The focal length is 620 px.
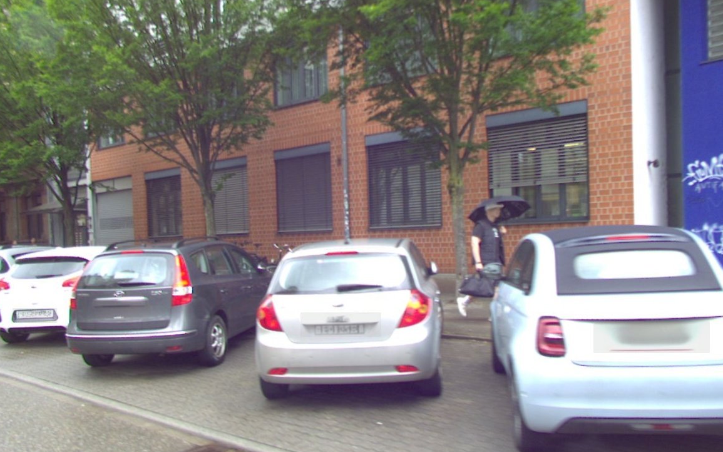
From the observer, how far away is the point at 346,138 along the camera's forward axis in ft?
57.1

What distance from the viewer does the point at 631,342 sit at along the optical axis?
3.89 metres

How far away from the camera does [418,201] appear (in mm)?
16078

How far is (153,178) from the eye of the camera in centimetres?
2341

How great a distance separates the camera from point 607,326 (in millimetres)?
3805

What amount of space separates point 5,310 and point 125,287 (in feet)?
9.02

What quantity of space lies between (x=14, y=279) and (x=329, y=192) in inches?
388

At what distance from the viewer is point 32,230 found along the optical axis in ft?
102

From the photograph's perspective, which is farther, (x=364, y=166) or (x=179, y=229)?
(x=179, y=229)

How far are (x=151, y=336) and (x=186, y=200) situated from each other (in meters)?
16.1

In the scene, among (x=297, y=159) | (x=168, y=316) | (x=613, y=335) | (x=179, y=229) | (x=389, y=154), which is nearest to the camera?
(x=613, y=335)

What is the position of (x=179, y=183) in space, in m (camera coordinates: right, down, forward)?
(-6.65, -1.53, 22.69)

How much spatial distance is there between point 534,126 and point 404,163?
12.0 feet

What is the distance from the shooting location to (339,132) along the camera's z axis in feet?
57.7

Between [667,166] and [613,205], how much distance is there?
2.88 metres

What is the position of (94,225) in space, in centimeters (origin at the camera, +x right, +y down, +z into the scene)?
(-1142, -2, 2641)

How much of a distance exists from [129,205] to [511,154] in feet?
53.7

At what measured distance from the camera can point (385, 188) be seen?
16.8 m

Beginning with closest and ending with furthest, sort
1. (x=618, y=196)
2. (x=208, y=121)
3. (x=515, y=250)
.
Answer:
1. (x=515, y=250)
2. (x=618, y=196)
3. (x=208, y=121)

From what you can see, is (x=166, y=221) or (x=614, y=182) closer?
(x=614, y=182)

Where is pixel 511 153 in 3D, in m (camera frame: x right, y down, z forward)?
(3.48, -1.64, 14.69)

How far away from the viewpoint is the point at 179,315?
697 centimetres

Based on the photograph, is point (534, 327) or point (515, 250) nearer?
point (534, 327)
